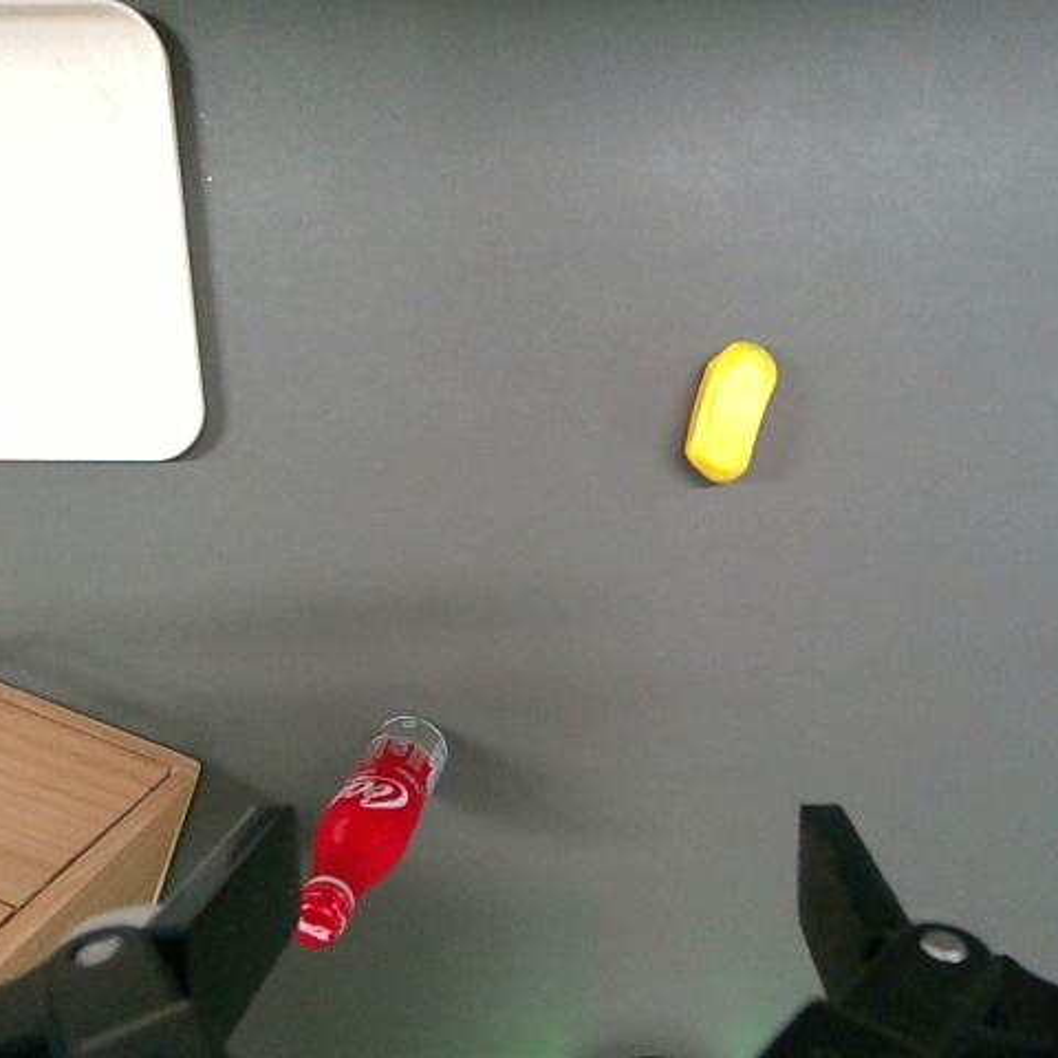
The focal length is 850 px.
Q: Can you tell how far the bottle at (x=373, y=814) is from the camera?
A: 0.476 m
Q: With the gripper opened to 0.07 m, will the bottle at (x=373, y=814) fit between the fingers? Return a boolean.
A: true
